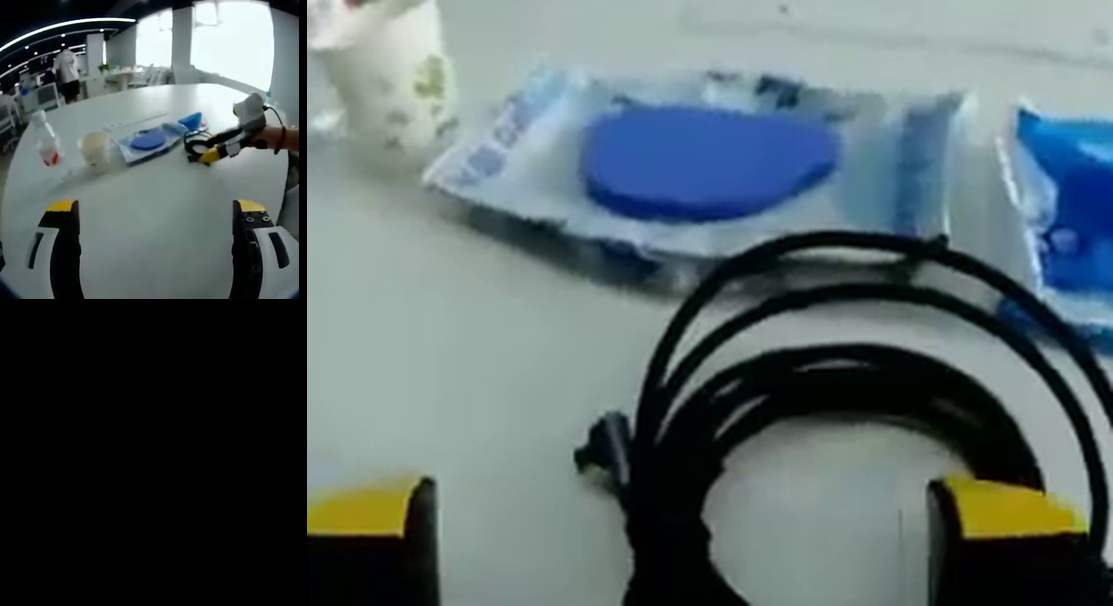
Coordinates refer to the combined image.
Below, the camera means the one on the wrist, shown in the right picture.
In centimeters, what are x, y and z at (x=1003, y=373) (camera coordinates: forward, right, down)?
(15.9, 8.1, 2.1)

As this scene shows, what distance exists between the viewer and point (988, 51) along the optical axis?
0.935 feet

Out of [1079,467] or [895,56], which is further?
[895,56]

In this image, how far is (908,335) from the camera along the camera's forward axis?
174 mm

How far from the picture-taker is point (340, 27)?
10.75 inches

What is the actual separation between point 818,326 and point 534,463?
90mm

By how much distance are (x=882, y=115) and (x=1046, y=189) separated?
3.34 inches

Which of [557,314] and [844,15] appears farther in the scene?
[844,15]

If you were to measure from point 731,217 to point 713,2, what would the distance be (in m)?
0.248

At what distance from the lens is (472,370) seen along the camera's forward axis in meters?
0.189

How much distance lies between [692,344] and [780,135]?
99 mm

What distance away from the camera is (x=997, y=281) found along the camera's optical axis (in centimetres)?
15.8

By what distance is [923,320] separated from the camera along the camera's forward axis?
0.177 metres

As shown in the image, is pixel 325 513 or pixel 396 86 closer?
pixel 325 513

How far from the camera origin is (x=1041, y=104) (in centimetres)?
24.5

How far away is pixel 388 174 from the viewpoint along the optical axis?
0.290 meters

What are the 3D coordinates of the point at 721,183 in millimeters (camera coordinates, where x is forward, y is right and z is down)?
(218, 4, -43)
